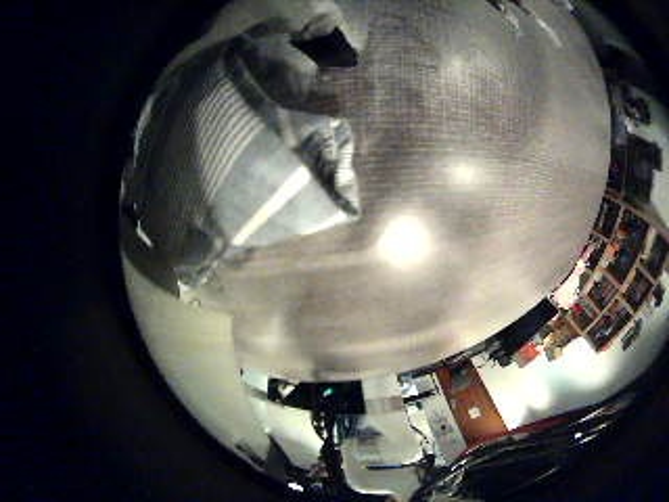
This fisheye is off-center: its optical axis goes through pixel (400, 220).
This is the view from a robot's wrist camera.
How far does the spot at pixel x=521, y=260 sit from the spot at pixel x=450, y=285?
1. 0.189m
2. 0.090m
2

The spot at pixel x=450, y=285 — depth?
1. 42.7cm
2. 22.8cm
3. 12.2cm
3

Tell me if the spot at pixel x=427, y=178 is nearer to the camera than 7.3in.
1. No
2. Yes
2

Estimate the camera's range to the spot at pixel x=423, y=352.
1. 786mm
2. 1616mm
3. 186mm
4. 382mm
3

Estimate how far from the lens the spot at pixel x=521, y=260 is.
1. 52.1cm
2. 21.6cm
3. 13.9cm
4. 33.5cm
3

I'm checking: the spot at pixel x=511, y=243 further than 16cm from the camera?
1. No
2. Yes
1

